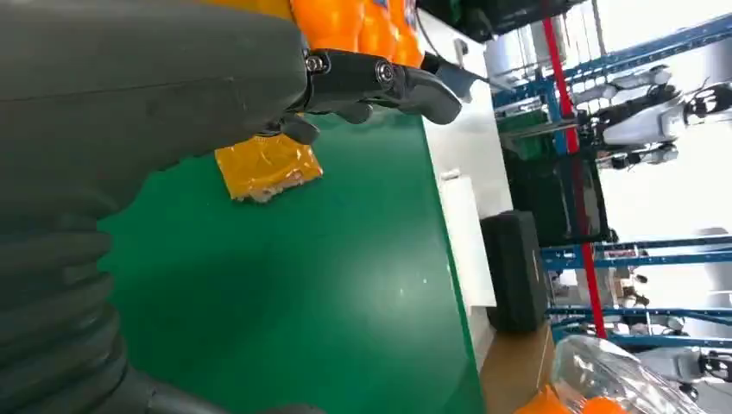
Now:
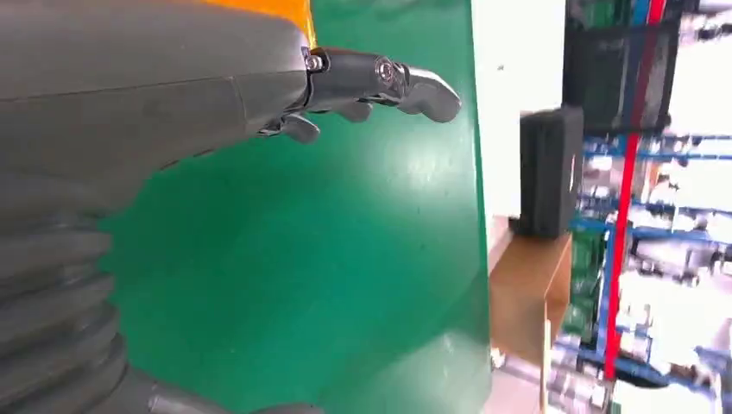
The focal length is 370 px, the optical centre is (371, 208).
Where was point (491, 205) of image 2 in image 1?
[468, 297]
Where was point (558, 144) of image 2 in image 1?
[516, 239]
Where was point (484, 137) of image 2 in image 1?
[451, 233]
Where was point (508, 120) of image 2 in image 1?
[469, 216]
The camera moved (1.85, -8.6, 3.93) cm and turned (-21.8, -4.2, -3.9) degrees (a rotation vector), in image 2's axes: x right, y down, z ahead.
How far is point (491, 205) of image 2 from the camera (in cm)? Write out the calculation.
Same point in image 1: (468, 297)
Lens distortion: small
Corrected for the turn = (468, 297) rotated by (21.8, 4.2, 3.9) degrees = (494, 162)
Disparity in y = 162 - 205 = -43 px
Pixels from centre = 162 - 208 = -46 px
Depth = (focal length * move down - pixels from centre * move ahead) / disparity = (370 * (-8.6) - (-46) * 3.93) / (-43) = (-3182 - (-180.78)) / (-43) = -3001.22 / (-43) = 69.8 cm
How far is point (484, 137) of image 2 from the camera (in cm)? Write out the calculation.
Same point in image 1: (451, 233)
Lens distortion: small
Corrected for the turn = (451, 233) rotated by (21.8, 4.2, 3.9) degrees = (488, 94)
Disparity in y = 94 - 137 = -43 px
Pixels from centre = 94 - 208 = -114 px
Depth = (focal length * move down - pixels from centre * move ahead) / disparity = (370 * (-8.6) - (-114) * 3.93) / (-43) = (-3182 - (-448.02)) / (-43) = -2733.98 / (-43) = 63.6 cm
